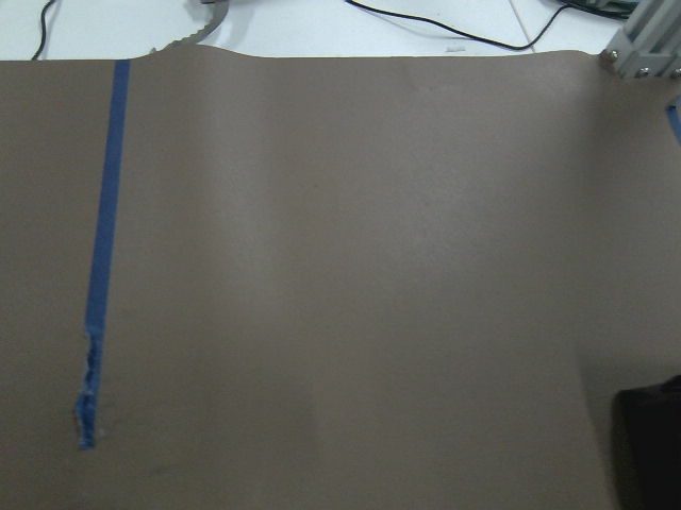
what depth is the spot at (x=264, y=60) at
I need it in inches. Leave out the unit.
14.1
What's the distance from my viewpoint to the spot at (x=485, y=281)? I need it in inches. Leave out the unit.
11.4
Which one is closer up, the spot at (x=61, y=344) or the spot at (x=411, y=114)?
spot at (x=61, y=344)
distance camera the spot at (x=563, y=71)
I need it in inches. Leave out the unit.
15.4
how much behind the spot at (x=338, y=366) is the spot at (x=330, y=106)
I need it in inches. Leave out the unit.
3.5
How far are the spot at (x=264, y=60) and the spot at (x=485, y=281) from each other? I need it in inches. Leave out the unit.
8.7
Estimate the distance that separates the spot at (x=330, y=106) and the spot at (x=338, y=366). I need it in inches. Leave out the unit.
7.2
